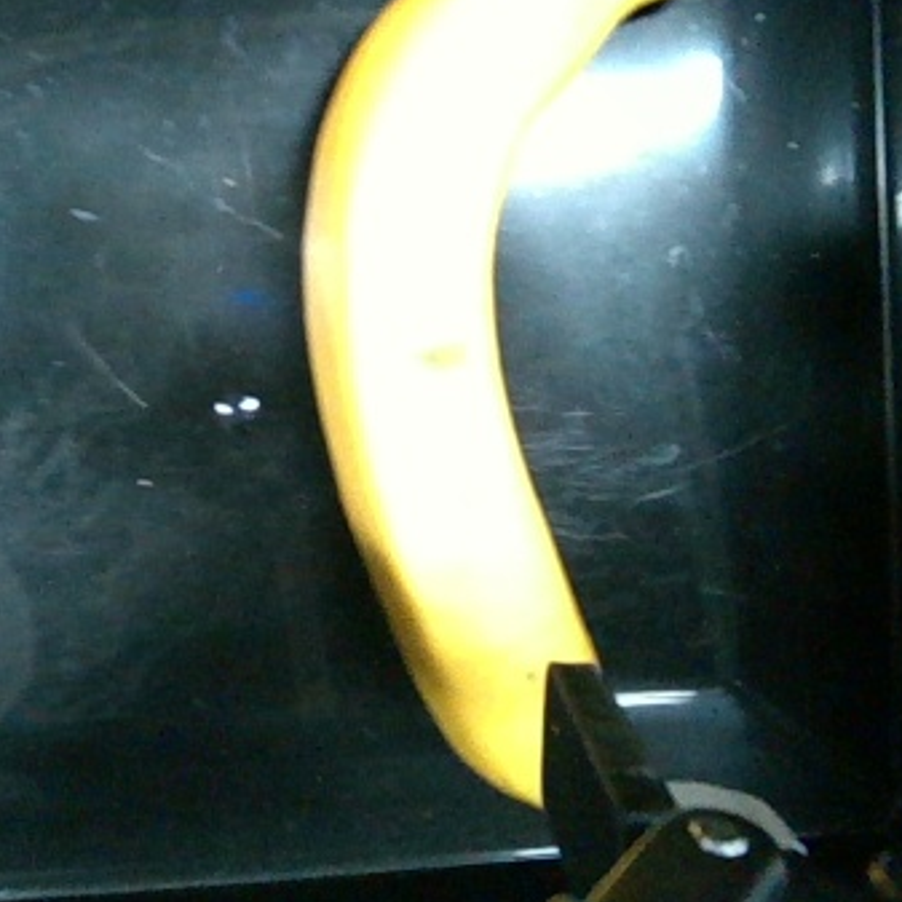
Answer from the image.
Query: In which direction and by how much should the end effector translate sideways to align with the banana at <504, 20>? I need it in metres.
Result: Roughly 0.048 metres to the right for the banana at <504, 20>.
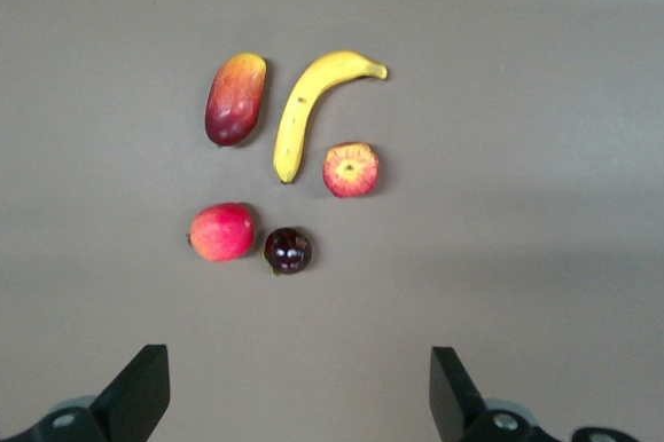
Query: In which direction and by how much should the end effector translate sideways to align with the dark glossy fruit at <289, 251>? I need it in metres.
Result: Roughly 0.037 metres to the left for the dark glossy fruit at <289, 251>.
